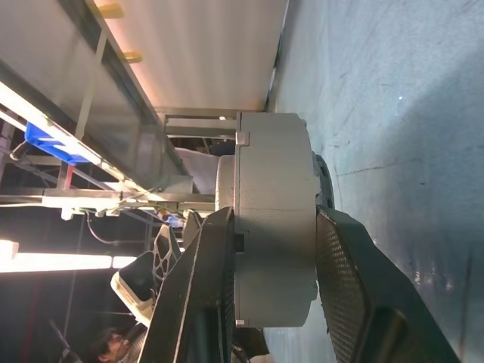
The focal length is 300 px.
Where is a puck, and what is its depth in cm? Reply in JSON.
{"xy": [273, 166], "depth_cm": 9.6}
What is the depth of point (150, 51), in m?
0.806
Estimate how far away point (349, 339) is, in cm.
6.6
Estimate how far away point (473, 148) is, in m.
0.100
